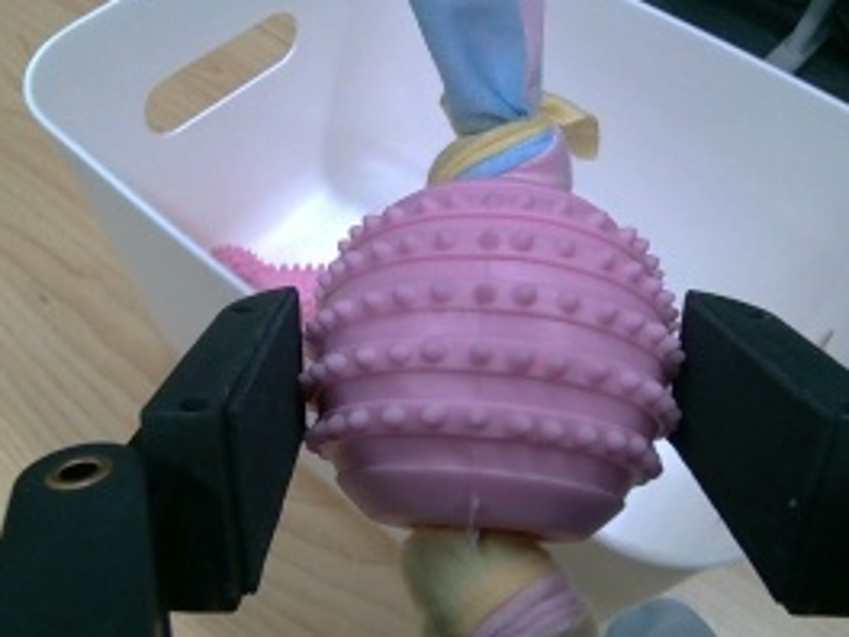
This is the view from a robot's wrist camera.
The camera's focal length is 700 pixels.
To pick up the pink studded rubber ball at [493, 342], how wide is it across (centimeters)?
5.0 centimeters
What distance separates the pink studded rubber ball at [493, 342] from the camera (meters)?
0.081 meters
